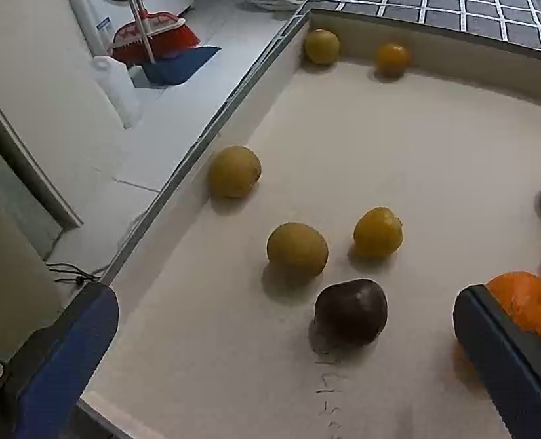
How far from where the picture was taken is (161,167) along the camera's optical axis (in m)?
1.05

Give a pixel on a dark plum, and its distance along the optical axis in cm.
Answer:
(351,310), 14.8 cm

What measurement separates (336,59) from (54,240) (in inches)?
35.33

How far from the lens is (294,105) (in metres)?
0.26

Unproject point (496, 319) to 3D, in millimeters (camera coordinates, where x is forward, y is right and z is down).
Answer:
(86, 55, 26)

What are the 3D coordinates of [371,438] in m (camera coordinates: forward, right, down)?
(0.138, 0.038, 0.087)

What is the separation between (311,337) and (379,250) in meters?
0.05

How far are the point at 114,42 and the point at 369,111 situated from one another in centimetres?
117.4

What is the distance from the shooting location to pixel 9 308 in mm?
473

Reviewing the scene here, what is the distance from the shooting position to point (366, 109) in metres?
0.25

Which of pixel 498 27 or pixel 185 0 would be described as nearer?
pixel 498 27

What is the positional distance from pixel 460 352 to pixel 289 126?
0.16 m

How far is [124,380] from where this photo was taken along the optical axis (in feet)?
0.54

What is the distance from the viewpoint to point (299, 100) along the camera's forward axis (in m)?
0.26

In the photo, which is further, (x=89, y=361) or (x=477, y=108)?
(x=477, y=108)

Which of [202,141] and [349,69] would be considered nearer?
[202,141]

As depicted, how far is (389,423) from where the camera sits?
0.14 meters

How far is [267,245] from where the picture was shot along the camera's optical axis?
0.649ft
